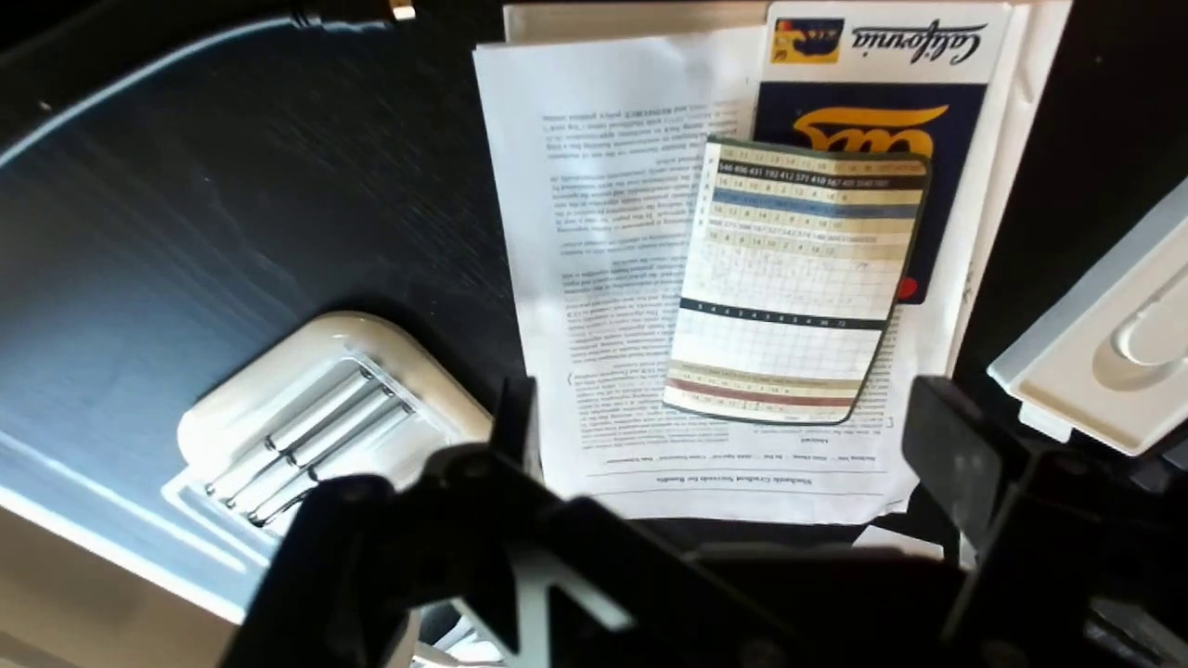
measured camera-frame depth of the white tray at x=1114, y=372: 33.2 centimetres
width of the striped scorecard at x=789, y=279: 9.9 centimetres
